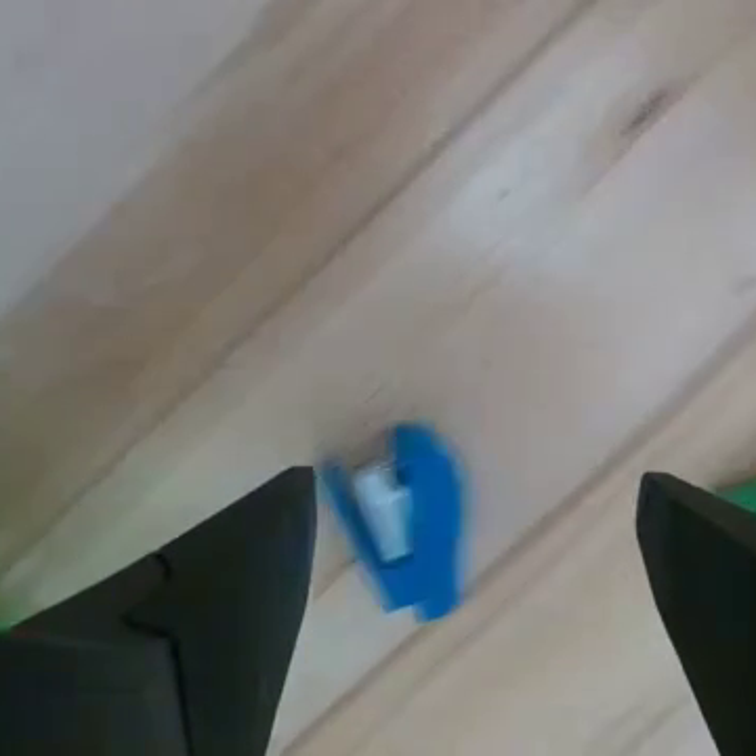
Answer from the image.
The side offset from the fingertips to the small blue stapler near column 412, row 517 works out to 1.1 centimeters left.
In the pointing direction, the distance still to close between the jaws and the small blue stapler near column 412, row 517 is 2.2 centimeters.
